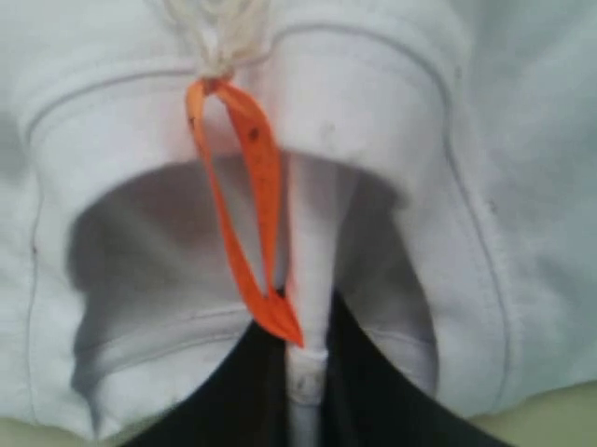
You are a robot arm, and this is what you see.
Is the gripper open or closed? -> It looks nearly closed, with its dark fingers together around part of the white material.
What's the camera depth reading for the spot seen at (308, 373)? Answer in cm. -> 8.9
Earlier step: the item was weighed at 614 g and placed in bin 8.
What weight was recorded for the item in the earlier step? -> 614 g
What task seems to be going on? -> The gripper seems to be handling a white fabric item, perhaps pulling or opening it.
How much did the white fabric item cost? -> Can't tell from the photo.
